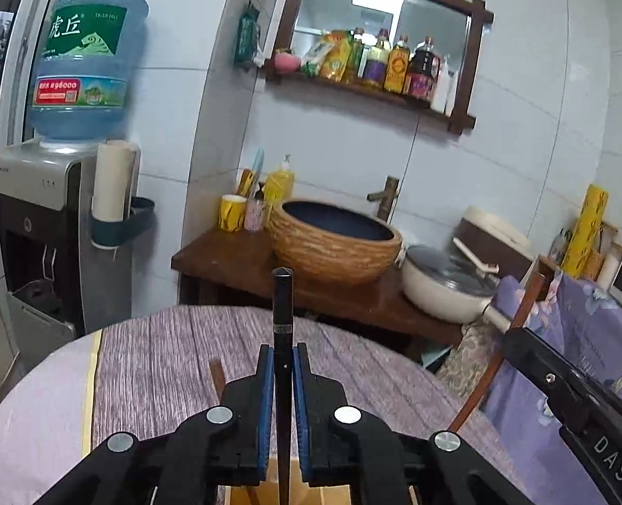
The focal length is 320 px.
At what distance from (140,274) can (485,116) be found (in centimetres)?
128.7

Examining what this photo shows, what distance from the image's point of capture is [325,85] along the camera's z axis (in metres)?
0.98

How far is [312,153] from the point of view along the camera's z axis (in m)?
1.09

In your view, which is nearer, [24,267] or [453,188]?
[24,267]

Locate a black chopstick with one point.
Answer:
[283,318]

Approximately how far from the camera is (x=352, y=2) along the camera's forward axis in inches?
35.02

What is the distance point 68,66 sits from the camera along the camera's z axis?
1.475 feet

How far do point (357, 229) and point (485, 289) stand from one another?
441 mm

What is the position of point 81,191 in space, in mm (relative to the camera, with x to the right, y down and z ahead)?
(-475, -137, 540)

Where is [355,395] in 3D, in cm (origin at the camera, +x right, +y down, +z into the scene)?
(7.4, 22.6, 47.4)

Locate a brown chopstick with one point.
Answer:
[216, 373]

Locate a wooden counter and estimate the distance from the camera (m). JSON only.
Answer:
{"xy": [231, 261], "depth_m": 0.821}

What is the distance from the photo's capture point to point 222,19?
61.5 cm

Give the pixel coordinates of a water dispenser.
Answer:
[57, 234]

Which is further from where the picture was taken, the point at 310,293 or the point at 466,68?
the point at 466,68

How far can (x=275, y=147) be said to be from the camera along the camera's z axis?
1094mm

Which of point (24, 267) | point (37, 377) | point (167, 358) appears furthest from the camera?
point (24, 267)

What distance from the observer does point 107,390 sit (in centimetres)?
33.7

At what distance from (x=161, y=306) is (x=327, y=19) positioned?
112.6cm

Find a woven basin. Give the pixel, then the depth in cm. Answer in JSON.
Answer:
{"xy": [335, 245], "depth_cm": 74.7}

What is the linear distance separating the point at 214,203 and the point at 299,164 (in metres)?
0.33

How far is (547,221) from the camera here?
106.6 centimetres

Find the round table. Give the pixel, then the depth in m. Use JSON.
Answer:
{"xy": [157, 371], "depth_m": 0.404}
